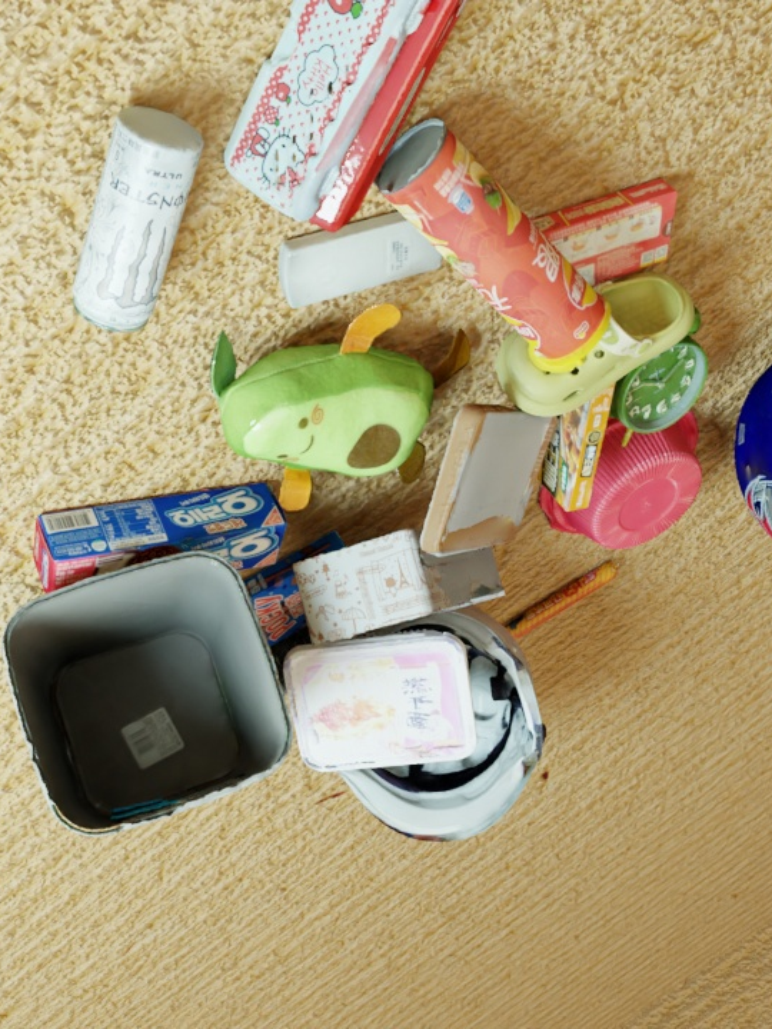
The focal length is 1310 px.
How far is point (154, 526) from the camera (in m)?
1.093
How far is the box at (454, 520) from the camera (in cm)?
117.4
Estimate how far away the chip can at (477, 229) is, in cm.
101.1
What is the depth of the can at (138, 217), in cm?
89.2
